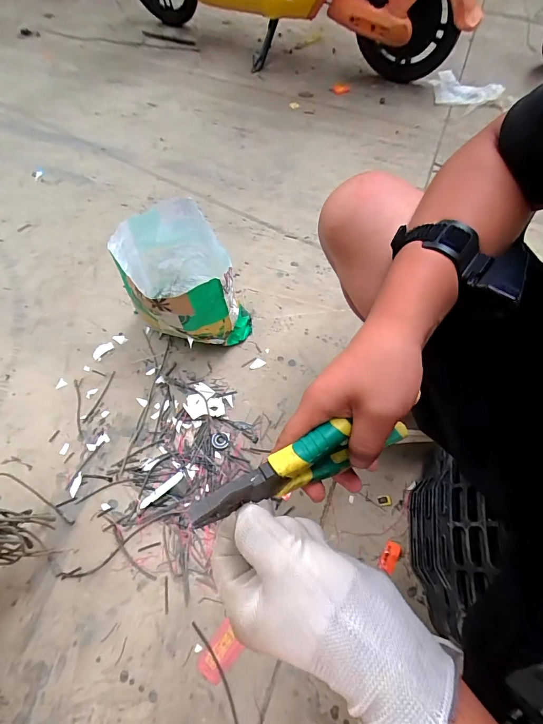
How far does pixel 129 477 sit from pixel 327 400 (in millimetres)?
586

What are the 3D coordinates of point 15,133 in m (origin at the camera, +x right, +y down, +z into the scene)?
(-0.905, -0.806, 1.301)

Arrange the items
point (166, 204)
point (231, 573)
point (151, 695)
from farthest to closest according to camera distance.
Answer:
point (166, 204) → point (151, 695) → point (231, 573)

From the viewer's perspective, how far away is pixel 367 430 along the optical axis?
25.3 cm

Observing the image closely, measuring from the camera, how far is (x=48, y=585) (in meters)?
0.627

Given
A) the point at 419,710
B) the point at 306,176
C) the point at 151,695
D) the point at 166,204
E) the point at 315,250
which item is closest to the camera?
the point at 419,710

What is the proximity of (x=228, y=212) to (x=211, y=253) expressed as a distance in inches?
12.60

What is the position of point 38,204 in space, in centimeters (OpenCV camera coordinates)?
(-69.2, -46.9, 109.4)

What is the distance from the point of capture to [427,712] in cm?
17.6

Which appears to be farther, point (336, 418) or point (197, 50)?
point (197, 50)

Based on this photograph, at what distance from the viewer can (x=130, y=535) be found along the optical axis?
2.172 feet

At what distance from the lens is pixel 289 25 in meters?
1.602

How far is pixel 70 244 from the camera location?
1.013m

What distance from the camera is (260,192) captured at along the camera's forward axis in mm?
1136

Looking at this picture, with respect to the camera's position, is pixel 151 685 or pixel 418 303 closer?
pixel 418 303

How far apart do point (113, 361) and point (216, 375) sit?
244mm

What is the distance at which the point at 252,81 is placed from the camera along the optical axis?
4.766 feet

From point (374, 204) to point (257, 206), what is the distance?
31.01 inches

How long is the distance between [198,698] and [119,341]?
681 millimetres

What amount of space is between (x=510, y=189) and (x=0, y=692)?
0.925 meters

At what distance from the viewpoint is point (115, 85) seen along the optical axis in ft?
4.710

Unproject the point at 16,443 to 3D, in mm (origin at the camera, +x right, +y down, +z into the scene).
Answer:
(-519, 165, 749)

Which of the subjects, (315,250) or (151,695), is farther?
(315,250)
